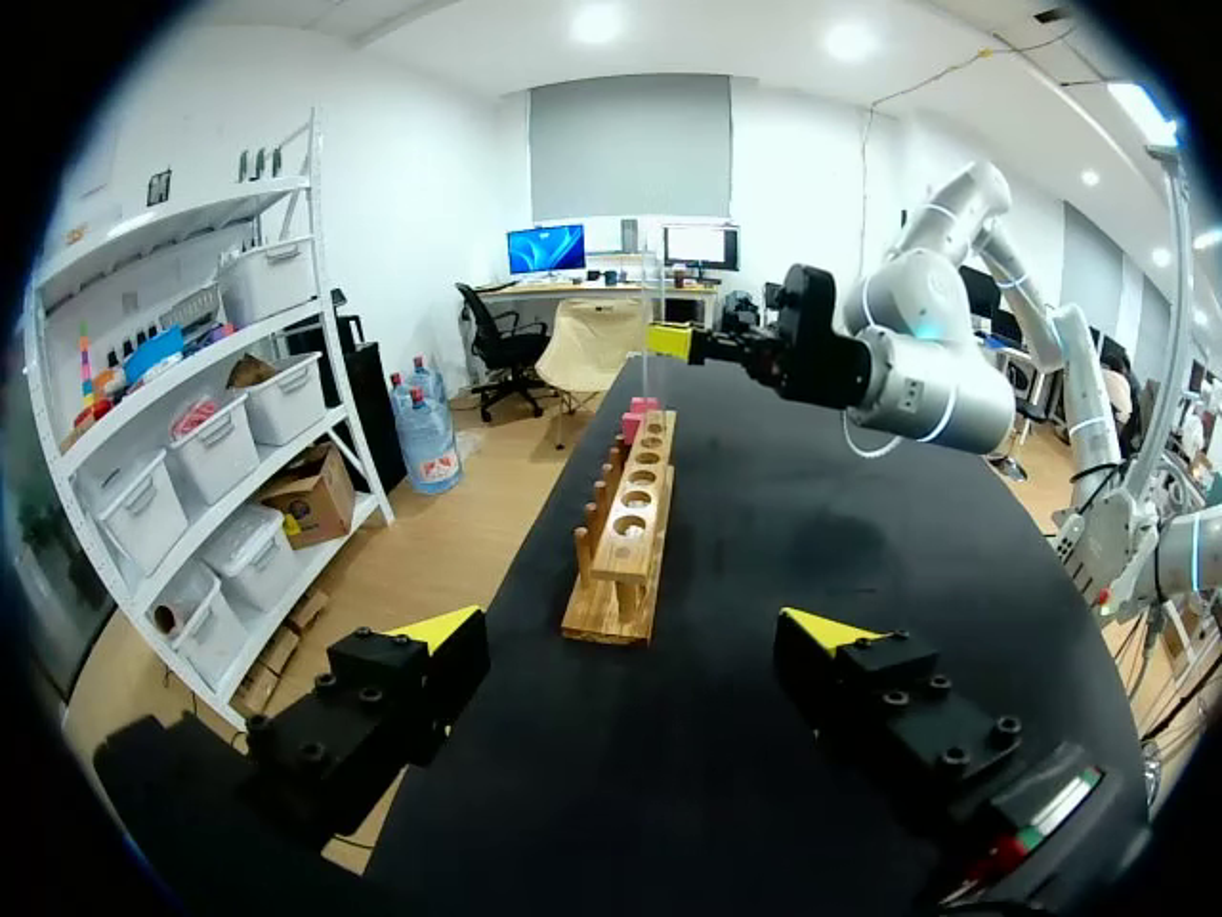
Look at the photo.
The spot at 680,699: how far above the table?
~0.0 cm.
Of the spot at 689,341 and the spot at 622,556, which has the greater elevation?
The spot at 689,341.
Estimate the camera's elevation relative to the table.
~26.6 cm.
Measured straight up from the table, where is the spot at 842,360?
~18.6 cm.
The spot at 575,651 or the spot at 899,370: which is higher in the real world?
The spot at 899,370.
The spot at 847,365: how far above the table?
~18.3 cm.
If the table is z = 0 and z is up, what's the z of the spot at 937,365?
~19.8 cm.
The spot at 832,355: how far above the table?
~19.0 cm.
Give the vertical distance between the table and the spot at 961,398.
~17.4 cm.
